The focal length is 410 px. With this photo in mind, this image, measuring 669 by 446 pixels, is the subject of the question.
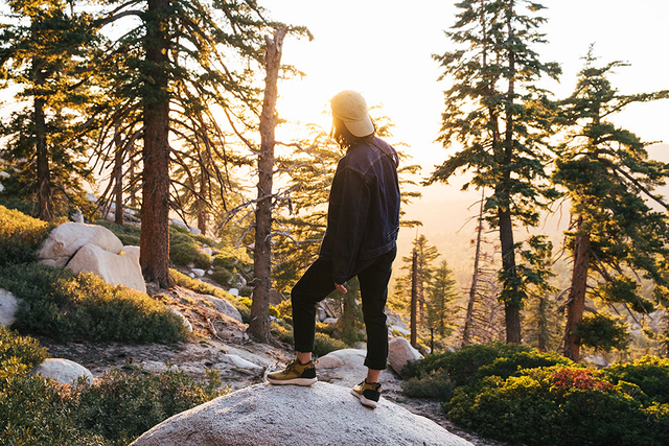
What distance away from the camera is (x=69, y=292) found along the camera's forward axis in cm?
785

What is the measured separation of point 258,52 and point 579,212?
14.3 meters

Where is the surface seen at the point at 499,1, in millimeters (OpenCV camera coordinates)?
(6739, -9071, 16844)

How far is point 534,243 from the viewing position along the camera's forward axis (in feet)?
54.0

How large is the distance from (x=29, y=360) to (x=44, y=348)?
25cm

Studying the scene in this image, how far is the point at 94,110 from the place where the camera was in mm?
11141

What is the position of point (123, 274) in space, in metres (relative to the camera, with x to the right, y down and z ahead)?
(-5.35, 1.30, 10.46)

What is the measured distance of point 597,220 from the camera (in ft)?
55.3

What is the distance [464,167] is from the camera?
692 inches

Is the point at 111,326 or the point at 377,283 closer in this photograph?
the point at 377,283

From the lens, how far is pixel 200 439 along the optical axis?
9.60 feet

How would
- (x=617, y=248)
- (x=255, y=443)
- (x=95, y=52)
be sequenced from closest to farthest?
1. (x=255, y=443)
2. (x=95, y=52)
3. (x=617, y=248)

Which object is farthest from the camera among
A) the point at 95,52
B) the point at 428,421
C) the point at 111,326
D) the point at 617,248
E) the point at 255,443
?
the point at 617,248

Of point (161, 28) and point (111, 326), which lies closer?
point (111, 326)

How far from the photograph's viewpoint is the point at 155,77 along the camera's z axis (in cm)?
1139

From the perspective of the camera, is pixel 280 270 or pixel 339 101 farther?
pixel 280 270

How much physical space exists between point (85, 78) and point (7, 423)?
31.5ft

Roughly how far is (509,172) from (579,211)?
11.4 feet

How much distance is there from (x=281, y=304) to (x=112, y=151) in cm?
1191

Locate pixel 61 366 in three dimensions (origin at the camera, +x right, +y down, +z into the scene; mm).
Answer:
(-3571, 1871, 5375)

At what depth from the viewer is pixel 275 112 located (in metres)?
12.3

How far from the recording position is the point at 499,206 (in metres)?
15.7

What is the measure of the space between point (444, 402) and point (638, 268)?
12877 mm
